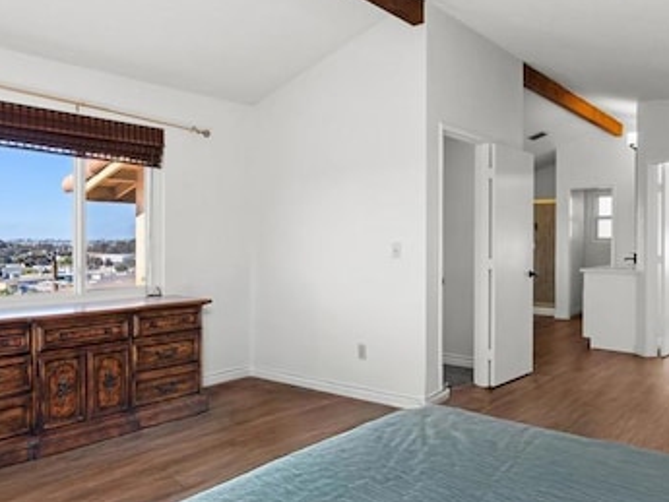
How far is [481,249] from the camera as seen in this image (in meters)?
5.11

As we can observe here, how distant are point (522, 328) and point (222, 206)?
2891 millimetres

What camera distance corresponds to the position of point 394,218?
461 centimetres

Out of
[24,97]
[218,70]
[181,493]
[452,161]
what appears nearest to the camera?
[181,493]

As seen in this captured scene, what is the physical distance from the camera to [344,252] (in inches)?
195

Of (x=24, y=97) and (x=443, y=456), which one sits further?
(x=24, y=97)

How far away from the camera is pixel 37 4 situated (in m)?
3.50

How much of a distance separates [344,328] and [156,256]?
1.60m

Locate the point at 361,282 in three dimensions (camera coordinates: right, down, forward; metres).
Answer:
(0.21, 0.24, 4.84)

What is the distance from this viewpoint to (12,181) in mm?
4098

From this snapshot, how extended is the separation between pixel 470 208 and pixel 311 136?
177cm

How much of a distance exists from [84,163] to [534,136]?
6653mm

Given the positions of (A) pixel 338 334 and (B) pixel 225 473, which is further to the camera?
(A) pixel 338 334

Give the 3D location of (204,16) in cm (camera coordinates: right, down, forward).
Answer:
(-88, -159, 409)

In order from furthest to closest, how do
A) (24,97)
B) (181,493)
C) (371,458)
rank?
(24,97) → (181,493) → (371,458)

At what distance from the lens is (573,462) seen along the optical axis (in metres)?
1.81

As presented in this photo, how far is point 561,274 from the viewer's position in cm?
954

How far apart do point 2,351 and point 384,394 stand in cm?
261

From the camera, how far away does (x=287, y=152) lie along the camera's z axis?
532cm

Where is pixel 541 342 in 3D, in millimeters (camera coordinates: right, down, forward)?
(2510, 1096, 7452)

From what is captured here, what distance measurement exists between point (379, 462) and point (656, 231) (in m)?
5.42

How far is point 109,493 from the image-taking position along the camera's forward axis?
9.99 feet

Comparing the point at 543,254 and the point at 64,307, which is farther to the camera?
the point at 543,254
